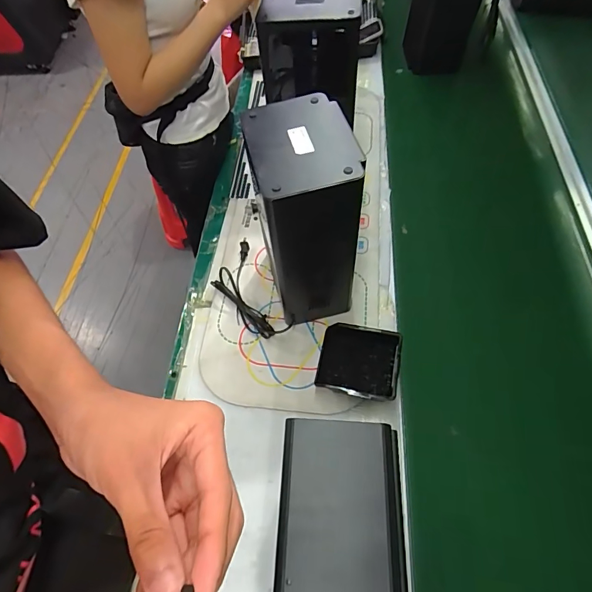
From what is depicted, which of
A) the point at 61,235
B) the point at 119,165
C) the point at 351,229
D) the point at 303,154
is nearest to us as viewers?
the point at 303,154

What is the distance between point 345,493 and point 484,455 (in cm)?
79.2

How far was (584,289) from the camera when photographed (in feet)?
3.165

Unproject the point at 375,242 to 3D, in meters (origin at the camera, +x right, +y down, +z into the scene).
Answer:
(0.170, -0.119, 0.903)

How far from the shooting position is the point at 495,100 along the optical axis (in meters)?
1.140

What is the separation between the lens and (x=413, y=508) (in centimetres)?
113.0

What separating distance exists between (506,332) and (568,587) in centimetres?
56.8

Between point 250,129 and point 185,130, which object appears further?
point 185,130

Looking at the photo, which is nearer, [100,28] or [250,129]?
[250,129]

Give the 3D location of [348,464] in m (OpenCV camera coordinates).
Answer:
(0.061, 0.198, 0.492)

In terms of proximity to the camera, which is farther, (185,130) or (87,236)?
(87,236)

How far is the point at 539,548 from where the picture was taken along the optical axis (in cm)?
99.6

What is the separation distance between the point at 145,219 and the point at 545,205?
166.8cm

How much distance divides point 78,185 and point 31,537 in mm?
2184

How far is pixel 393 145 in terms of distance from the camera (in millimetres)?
1316

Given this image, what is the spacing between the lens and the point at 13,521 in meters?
0.294

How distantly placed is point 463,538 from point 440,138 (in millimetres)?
1093

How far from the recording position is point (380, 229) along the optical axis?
36.04 inches

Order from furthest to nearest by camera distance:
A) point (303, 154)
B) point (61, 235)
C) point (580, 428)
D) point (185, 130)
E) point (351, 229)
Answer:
point (61, 235), point (580, 428), point (185, 130), point (351, 229), point (303, 154)

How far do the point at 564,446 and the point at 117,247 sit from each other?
1.858 m

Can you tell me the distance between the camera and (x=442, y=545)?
1.065 m

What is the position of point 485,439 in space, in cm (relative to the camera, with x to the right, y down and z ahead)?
(49.7, 37.7, 112.3)

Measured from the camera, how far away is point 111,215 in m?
2.015
